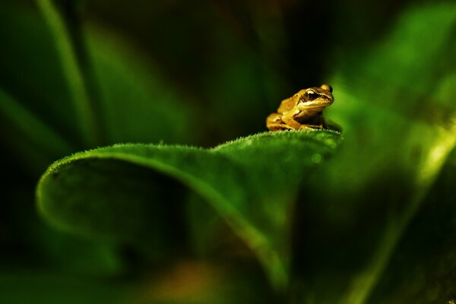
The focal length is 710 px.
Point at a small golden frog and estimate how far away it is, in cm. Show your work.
Location: (302, 110)
Edge pixels: (267, 128), (331, 95)
Apparent span = sqrt((331 - 267)**2 + (128 - 95)**2) = 72 px
Real span ~ 2.0 cm
Distance = focal length * real span / apparent span = 710 * 2.0 / 72 = 19.7 cm
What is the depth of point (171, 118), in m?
0.221
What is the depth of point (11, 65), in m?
0.215
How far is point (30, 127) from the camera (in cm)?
19.7
